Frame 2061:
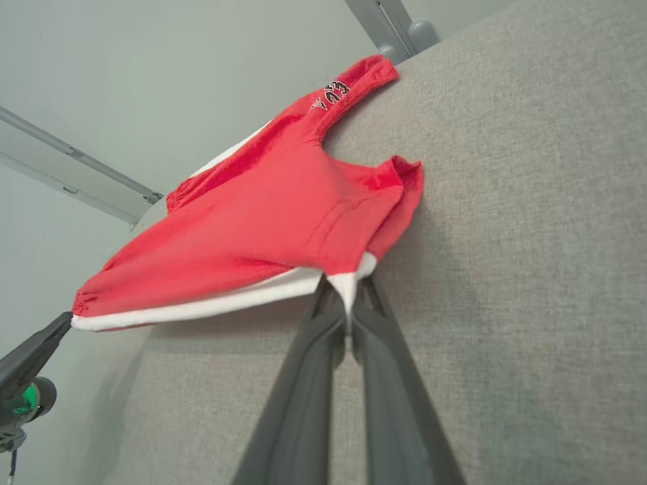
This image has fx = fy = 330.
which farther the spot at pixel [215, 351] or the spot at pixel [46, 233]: The spot at pixel [46, 233]
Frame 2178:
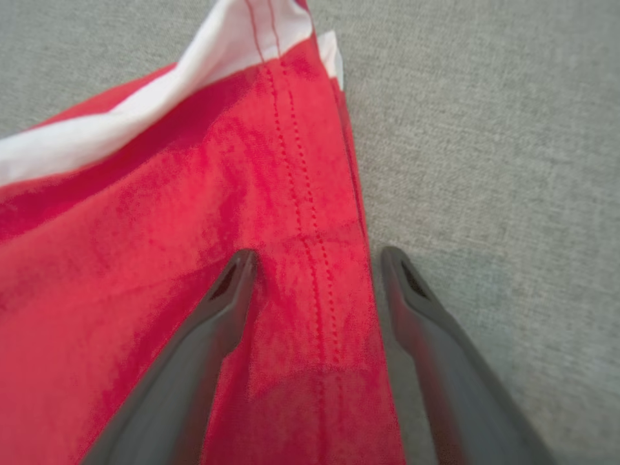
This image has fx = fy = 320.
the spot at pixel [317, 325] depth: 9.1 cm
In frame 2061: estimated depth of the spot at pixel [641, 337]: 10.4 cm
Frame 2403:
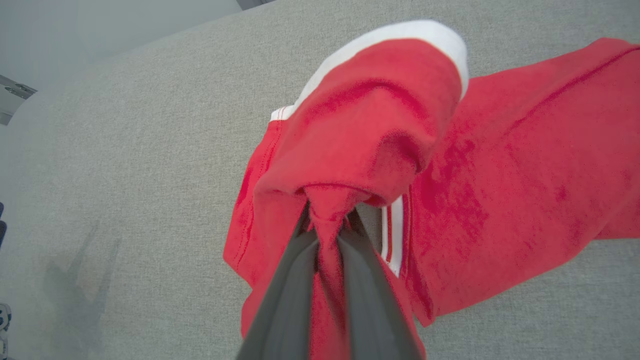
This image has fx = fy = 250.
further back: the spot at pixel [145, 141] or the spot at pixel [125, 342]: The spot at pixel [145, 141]
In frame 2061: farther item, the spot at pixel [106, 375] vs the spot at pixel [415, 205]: The spot at pixel [106, 375]
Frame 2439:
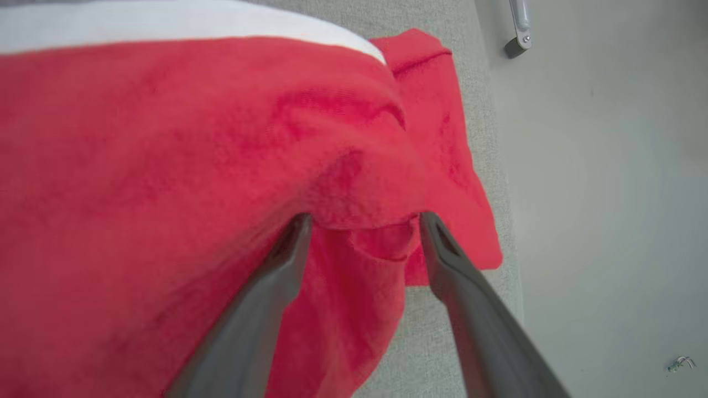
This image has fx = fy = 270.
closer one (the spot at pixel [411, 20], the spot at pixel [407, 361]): The spot at pixel [407, 361]
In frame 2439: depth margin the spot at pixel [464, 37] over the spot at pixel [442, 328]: 3.7 cm
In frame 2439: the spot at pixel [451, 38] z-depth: 20.4 cm
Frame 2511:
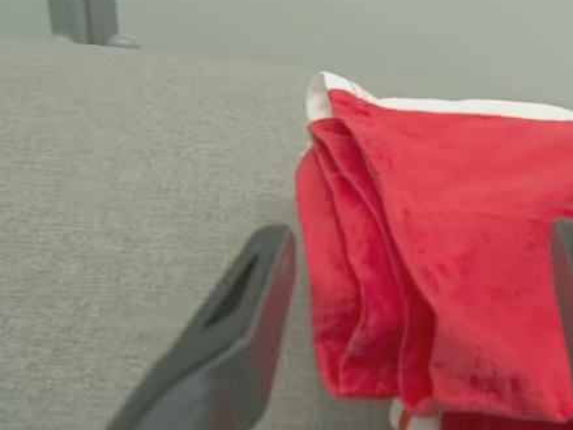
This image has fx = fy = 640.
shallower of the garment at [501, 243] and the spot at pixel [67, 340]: The garment at [501, 243]
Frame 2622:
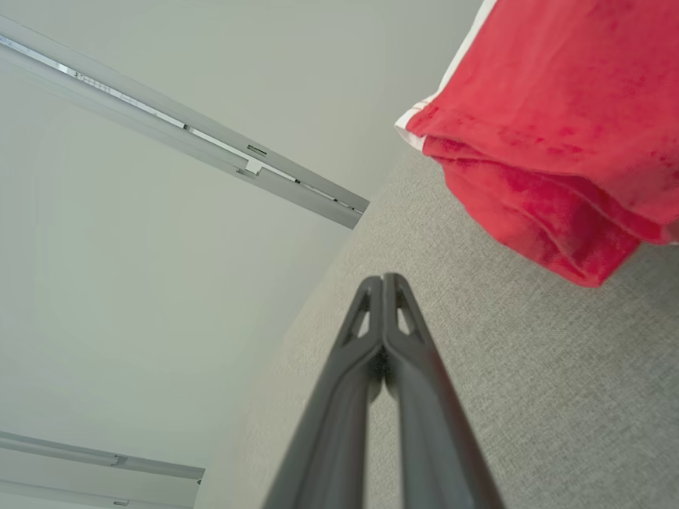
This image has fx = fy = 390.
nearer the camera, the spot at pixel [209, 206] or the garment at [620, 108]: The garment at [620, 108]
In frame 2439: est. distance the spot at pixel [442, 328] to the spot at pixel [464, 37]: 21.5 cm
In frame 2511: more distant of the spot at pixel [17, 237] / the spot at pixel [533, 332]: The spot at pixel [17, 237]
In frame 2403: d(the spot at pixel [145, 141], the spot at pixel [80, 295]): 19.9 cm
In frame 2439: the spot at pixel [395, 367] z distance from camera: 16.0 cm
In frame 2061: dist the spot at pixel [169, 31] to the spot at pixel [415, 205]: 68.1 cm
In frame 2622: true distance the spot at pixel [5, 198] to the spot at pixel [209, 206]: 35.3 cm
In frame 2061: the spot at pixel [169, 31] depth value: 62.7 cm
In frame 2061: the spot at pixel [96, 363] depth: 39.6 cm
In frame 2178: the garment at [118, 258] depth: 10.5 cm
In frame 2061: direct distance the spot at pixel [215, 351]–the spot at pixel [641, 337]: 23.8 cm
